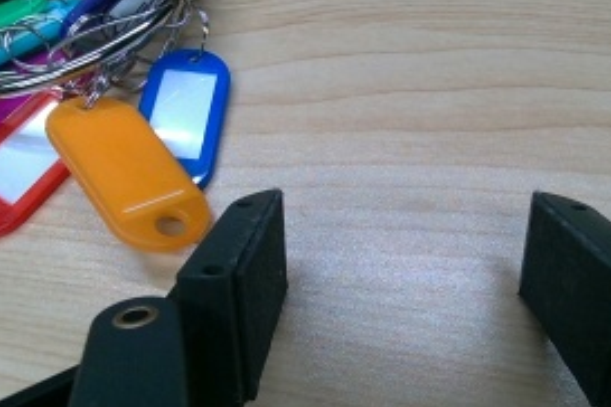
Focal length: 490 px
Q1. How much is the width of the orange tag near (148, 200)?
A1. 2.0 centimetres.

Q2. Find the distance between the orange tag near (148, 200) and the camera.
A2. 10.7 centimetres.

